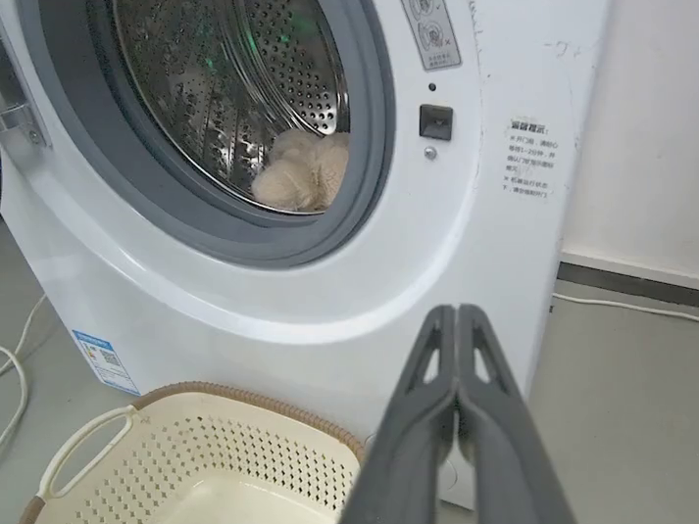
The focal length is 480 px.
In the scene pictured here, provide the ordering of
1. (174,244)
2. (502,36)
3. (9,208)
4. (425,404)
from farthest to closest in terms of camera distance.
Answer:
(9,208) > (174,244) > (502,36) > (425,404)

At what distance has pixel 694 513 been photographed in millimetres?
517

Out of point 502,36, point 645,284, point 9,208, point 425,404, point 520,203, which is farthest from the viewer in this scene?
point 645,284

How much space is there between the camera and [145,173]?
0.531 m

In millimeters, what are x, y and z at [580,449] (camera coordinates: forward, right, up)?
(619, 324, -266)

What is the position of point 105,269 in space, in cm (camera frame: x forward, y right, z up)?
(58.2, -26.3, -1.0)

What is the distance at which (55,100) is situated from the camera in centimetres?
49.3

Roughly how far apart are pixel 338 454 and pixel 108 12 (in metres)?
0.494

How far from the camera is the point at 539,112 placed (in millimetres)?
269

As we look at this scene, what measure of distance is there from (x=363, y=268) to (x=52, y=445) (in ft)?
1.918

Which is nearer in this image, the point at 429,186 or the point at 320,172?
the point at 429,186

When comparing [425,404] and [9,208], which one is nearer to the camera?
[425,404]

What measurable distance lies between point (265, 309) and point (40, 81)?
282mm

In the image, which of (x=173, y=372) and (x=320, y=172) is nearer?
(x=320, y=172)

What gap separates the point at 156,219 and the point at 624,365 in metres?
0.711

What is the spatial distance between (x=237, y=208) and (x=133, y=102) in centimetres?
14.3

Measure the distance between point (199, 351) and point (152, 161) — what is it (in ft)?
0.704

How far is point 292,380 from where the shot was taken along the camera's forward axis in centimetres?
54.2

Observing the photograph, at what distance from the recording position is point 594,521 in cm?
53.3

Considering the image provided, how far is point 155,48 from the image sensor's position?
1.823 ft

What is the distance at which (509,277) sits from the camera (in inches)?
13.28

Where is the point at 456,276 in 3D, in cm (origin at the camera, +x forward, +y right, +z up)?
(36.0, 8.1, -1.1)

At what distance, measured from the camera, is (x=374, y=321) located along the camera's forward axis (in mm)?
435
